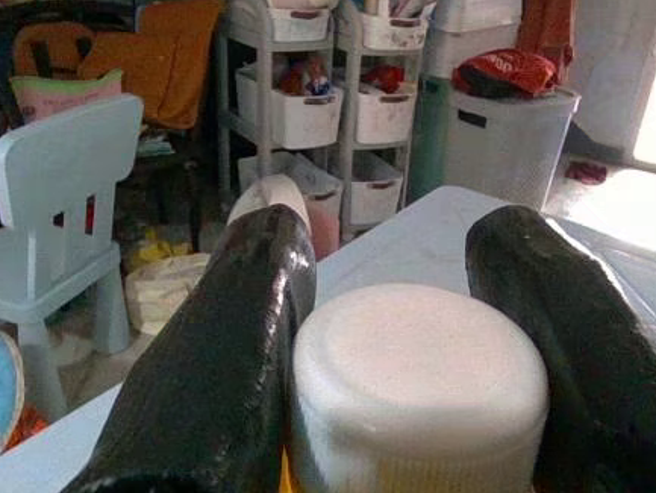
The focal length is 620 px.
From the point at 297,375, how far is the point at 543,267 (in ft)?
0.110

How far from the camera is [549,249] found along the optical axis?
8.0 centimetres

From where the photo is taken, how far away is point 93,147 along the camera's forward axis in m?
1.111

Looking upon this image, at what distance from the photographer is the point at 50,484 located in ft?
0.916

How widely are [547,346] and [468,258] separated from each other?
1.24 inches

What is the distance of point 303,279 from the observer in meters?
0.083

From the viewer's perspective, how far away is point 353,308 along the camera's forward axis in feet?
0.245

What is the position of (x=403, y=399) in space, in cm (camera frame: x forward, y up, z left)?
(6.3, -1.5, -0.8)

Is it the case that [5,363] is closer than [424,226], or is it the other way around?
[424,226]

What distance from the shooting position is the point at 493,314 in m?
0.074

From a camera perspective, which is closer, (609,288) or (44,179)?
(609,288)

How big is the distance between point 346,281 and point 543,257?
36.7 centimetres

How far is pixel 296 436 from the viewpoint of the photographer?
0.068 metres

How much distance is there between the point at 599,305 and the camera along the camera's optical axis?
0.227 feet

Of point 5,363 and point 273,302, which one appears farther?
point 5,363

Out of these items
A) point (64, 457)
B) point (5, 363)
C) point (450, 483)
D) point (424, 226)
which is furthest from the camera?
point (5, 363)

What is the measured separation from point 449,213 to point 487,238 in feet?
1.583

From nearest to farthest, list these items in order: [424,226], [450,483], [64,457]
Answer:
[450,483], [64,457], [424,226]

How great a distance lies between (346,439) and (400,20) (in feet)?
5.438

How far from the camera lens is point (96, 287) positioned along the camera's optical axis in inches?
51.38

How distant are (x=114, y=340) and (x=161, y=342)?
1394mm

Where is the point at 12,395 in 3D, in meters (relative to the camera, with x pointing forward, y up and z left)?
(0.829, -0.193, 0.412)

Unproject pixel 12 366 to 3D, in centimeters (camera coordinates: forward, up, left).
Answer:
(87.0, -16.3, 43.4)
